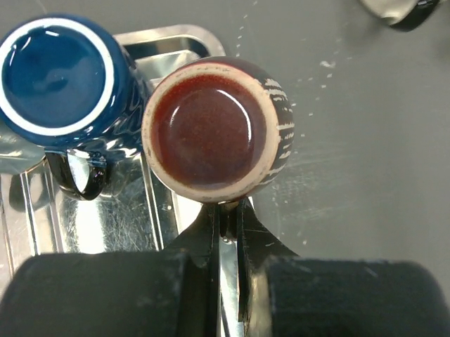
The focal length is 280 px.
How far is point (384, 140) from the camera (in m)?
0.253
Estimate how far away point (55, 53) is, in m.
0.161
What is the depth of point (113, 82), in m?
0.160
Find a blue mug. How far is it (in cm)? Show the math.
Location: (75, 93)
Edges: (24, 139), (125, 51)
Size in pixels = √((125 − 24)² + (139 − 51)²) = 134 px
True size ≈ 7.9 cm
Distance from the camera = focal length × true size / size in pixels = 280 × 7.9 / 134 = 16.5 cm
